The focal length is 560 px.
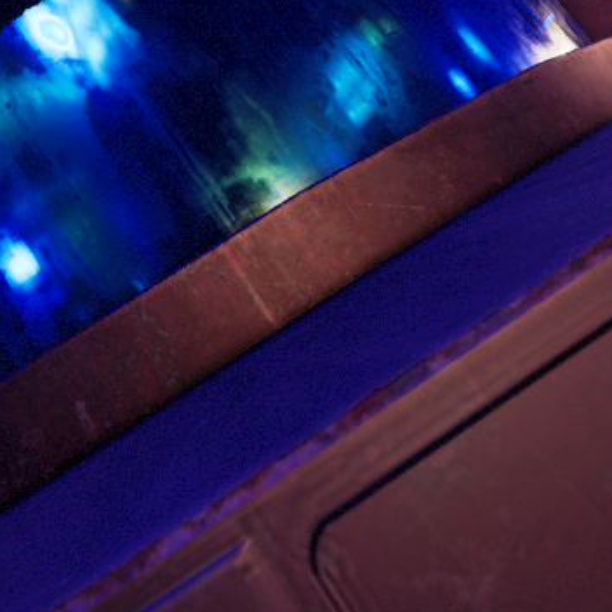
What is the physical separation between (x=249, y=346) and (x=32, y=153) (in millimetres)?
766

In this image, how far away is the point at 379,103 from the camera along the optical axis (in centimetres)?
149

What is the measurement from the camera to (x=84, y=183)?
1284mm

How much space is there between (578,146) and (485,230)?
515mm

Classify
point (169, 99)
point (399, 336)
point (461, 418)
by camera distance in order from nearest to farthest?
1. point (461, 418)
2. point (399, 336)
3. point (169, 99)

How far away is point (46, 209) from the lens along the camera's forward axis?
1.27 m

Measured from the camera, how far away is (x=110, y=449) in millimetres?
894

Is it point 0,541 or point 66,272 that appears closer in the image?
point 0,541

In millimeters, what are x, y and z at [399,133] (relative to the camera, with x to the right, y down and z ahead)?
(223, -439, 1477)

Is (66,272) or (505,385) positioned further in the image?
(66,272)

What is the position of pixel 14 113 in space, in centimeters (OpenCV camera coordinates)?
(-73, -48, 130)

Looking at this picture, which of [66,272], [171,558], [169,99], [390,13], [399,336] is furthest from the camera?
[390,13]

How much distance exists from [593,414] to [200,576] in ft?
1.22

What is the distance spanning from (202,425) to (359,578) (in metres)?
0.32

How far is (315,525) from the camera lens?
1.58 ft

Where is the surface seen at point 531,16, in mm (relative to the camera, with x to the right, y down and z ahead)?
(719, -952, 1990)

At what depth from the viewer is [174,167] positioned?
1.31 m

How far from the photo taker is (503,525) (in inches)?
19.8

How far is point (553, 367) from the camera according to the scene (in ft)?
1.76

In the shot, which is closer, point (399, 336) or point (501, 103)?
point (399, 336)

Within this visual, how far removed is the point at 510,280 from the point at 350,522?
30 cm

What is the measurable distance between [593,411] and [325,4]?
4.52 feet

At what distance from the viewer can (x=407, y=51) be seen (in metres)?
1.59
